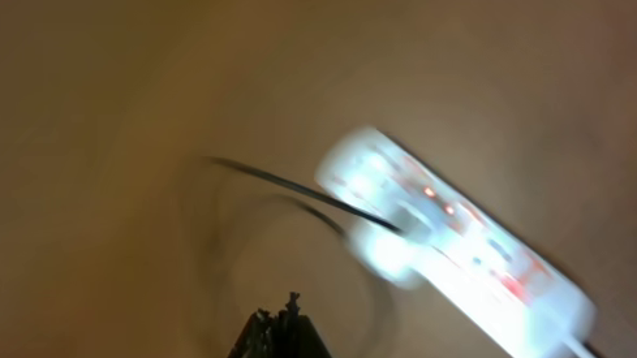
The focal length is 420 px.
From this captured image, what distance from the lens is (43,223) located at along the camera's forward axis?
51.7cm

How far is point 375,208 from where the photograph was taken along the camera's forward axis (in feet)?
1.153

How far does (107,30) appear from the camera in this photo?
16.11 inches

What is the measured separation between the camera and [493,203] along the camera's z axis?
33.9cm

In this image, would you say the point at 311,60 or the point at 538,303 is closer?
the point at 538,303

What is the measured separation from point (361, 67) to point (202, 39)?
201 mm

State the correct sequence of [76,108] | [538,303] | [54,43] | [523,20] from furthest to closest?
[76,108], [54,43], [523,20], [538,303]

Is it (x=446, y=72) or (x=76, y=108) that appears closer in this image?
(x=446, y=72)

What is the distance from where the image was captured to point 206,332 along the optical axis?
454mm

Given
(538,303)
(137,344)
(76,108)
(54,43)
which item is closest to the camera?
(538,303)

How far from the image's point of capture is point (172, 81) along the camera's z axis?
49.6 cm

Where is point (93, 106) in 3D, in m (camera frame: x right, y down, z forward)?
(-0.252, -0.082, 0.455)

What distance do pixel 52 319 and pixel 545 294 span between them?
616mm

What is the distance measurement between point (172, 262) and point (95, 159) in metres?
0.165

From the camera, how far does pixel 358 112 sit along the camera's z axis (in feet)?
1.282

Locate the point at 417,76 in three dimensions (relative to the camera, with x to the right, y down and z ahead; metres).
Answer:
(0.084, -0.088, 0.370)

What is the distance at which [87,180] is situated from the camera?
520 mm

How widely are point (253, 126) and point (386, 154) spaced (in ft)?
0.507

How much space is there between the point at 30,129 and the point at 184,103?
16.3 centimetres

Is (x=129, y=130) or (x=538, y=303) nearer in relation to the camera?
(x=538, y=303)

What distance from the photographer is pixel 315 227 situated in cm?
40.4

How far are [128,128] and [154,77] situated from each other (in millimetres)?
75

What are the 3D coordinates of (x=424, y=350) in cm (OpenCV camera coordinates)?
(8.7, 14.3, 35.6)
